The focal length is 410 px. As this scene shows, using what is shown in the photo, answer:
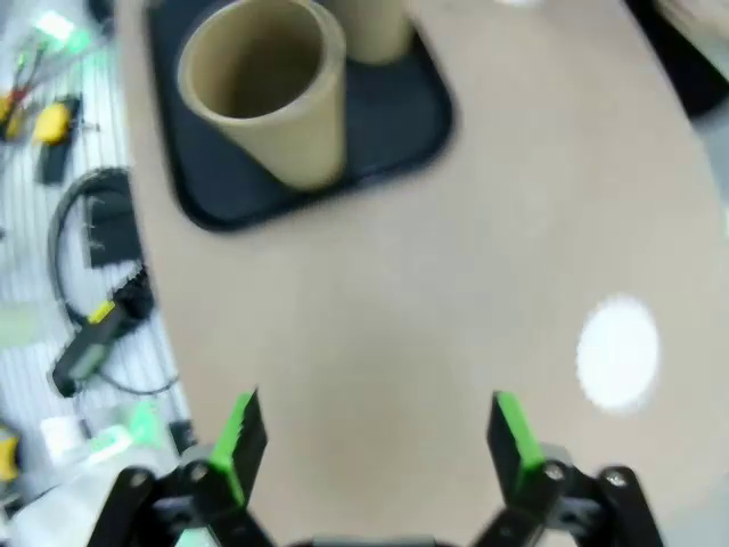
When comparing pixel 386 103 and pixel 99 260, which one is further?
pixel 99 260

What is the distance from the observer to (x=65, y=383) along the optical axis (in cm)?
44.4

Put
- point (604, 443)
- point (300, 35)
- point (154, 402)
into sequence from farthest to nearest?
point (154, 402)
point (604, 443)
point (300, 35)

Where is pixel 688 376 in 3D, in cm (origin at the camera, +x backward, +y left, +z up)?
(-33.3, -34.0, -9.6)

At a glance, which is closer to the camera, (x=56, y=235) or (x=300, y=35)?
(x=300, y=35)

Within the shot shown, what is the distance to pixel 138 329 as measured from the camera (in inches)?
19.28

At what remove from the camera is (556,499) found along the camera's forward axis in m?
0.08

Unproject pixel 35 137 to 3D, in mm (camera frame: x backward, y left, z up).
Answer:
(-464, 512, 230)

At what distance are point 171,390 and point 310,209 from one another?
12.48 inches

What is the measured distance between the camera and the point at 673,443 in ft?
1.08

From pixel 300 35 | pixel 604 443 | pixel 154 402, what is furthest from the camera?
pixel 154 402

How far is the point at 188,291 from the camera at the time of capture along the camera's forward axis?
34.4cm

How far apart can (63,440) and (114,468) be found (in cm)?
16.6

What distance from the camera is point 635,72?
34.5 cm

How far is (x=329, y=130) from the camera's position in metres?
0.25

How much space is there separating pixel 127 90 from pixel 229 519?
43.2 centimetres

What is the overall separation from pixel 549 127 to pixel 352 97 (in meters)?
0.19

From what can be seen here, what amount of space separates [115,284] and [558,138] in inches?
22.13

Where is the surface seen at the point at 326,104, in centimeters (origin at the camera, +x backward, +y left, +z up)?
(-20.7, 2.1, 9.7)

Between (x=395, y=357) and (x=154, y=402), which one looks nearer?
(x=395, y=357)

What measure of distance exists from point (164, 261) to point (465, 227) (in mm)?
269

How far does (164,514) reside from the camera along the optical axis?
0.282ft

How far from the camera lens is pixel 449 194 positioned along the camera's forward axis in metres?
0.34
